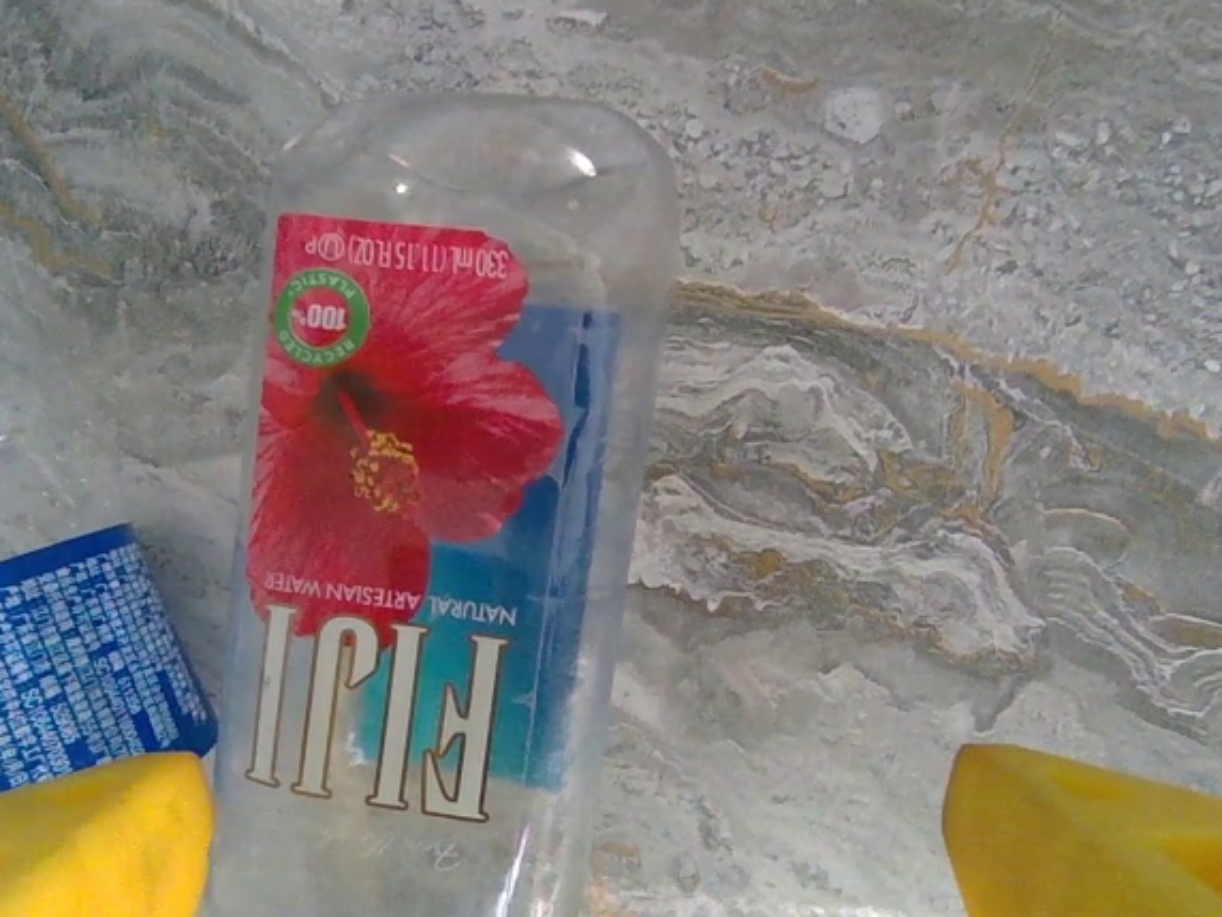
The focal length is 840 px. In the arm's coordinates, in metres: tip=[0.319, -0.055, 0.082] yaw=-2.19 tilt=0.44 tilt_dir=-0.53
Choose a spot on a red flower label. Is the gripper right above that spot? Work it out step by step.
Red flower label: pixel (342, 499)
Where the gripper would land: (588, 664)
Error right in the image: about -0.030 m
Error up in the image: about 0.034 m
Image right, in the arm's axes = (cos(yaw), sin(yaw)) = (cos(-2.19), sin(-2.19)) = (-0.580, -0.814)
Image up, in the arm's axes = (-sin(yaw), cos(yaw)) = (0.814, -0.580)
Move = error right * image right + error up * image up = -0.030 * (-0.580, -0.814) + 0.034 * (0.814, -0.580) = (0.045, 0.005) m
New position = tip + move = (0.319, -0.055) + (0.045, 0.005) = (0.364, -0.050) m
Distance to move = sqrt(0.045^2 + 0.005^2) = 0.045 m
Lined up (within 0.02 m)? 0.045 >= 0.02, so no
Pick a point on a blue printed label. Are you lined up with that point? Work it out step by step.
Blue printed label: pixel (20, 674)
Where the gripper would land: (588, 664)
Error right in the image: about -0.079 m
Error up in the image: about 0.009 m
Image right, in the arm's axes = (cos(yaw), sin(yaw)) = (cos(-2.19), sin(-2.19)) = (-0.580, -0.814)
Image up, in the arm's axes = (-sin(yaw), cos(yaw)) = (0.814, -0.580)
Move = error right * image right + error up * image up = -0.079 * (-0.580, -0.814) + 0.009 * (0.814, -0.580) = (0.053, 0.059) m
New position = tip + move = (0.319, -0.055) + (0.053, 0.059) = (0.372, 0.004) m
Distance to move = sqrt(0.053^2 + 0.059^2) = 0.079 m
Lined up (within 0.02 m)? 0.079 >= 0.02, so no
